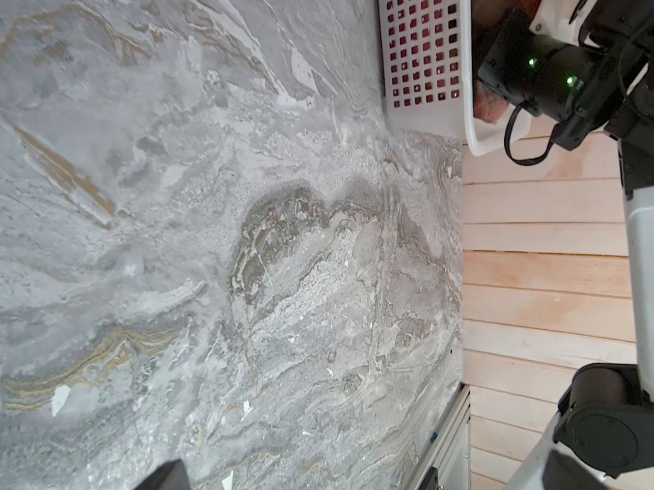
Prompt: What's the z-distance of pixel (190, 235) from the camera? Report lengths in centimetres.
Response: Approximately 23.0cm.

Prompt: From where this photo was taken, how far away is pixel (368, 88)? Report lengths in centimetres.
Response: Approximately 37.7cm.

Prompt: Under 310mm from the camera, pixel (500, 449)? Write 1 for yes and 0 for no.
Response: 0

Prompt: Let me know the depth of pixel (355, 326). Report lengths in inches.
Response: Approximately 14.9in.

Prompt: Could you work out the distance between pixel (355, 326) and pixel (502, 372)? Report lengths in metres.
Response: Approximately 0.501m.

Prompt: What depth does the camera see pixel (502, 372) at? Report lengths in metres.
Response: Approximately 0.719m.

